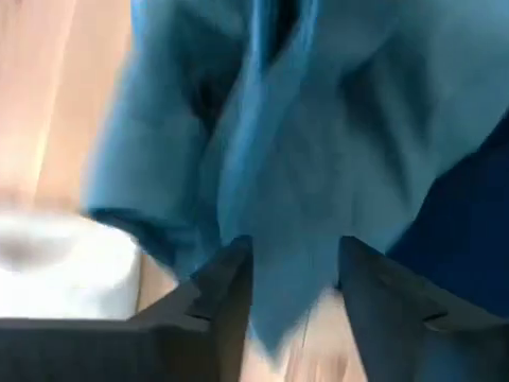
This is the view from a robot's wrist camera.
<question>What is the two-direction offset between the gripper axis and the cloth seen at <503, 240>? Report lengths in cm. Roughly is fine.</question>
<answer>right 15 / down 6</answer>
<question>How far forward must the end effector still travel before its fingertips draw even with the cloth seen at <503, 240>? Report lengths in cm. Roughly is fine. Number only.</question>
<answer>12</answer>
